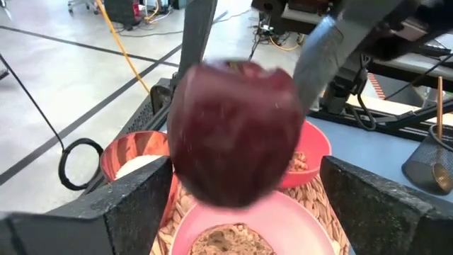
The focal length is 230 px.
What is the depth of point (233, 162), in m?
0.096
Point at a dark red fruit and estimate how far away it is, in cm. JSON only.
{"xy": [236, 117], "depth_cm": 9.0}
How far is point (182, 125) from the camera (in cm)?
9.4
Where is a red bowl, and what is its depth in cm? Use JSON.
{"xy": [313, 145], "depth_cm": 39.1}
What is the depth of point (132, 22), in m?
3.454
